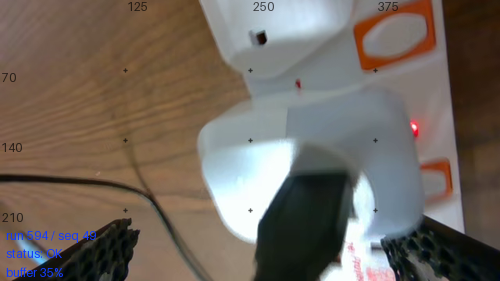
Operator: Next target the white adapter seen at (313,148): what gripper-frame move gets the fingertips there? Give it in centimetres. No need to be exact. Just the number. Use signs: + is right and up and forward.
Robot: (2, 4, -1)
